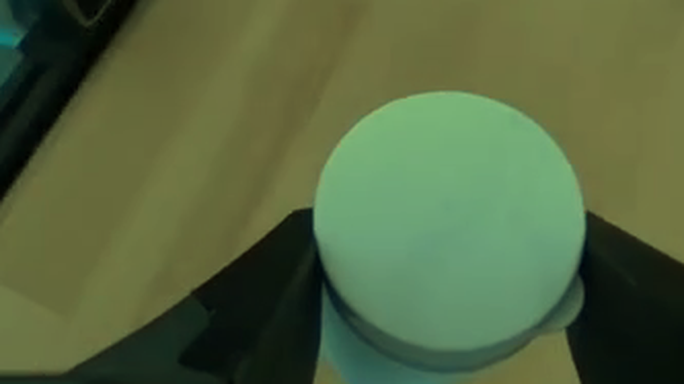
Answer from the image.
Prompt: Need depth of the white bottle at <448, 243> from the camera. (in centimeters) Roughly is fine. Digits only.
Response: 9

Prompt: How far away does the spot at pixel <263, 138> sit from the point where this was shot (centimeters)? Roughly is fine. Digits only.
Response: 28

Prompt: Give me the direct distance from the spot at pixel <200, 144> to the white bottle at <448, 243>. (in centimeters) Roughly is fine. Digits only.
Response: 20

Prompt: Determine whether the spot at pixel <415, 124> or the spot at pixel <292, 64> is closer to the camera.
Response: spot at pixel <415, 124>

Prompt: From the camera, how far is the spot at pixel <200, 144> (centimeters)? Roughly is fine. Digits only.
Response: 28

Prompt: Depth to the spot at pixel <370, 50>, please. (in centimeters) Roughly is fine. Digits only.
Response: 29

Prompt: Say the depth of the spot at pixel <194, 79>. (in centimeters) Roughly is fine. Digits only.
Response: 29

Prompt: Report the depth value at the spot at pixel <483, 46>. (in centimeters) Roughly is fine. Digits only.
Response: 30

